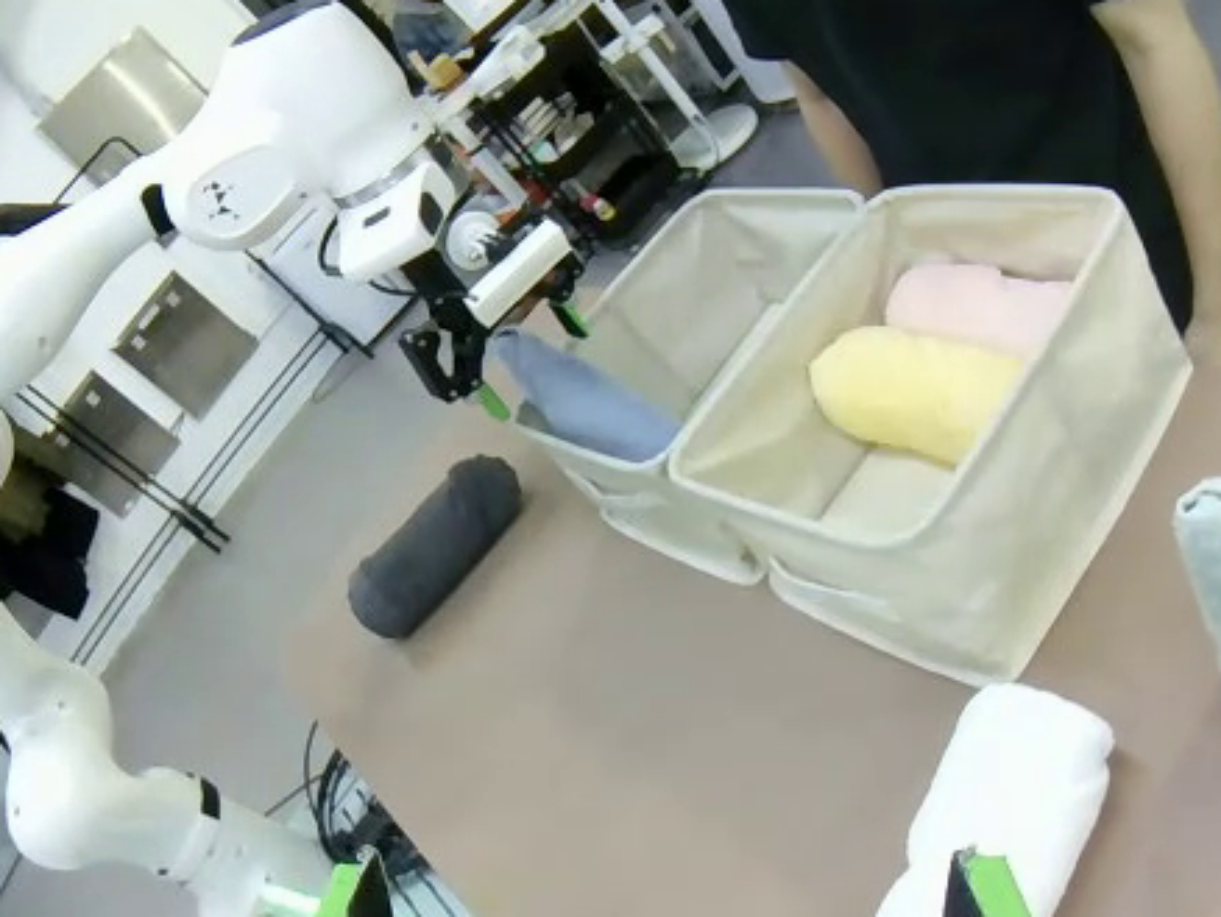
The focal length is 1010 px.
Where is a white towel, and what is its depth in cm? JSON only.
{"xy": [1018, 784], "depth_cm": 46.4}
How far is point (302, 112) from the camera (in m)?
0.56
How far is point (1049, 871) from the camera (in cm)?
44.5
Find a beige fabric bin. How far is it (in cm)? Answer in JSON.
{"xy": [951, 569], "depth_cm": 51.0}
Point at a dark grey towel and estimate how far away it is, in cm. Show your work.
Position in the image: (400, 583)
Opposite edges: (364, 622), (511, 470)
Span in pixels = sqrt((511 - 364)**2 + (622 - 470)**2) = 211 px
Real span ~ 20.8 cm
Depth = focal length * real span / span in pixels = 1010 * 20.8 / 211 = 99.6 cm
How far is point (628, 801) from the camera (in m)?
0.71
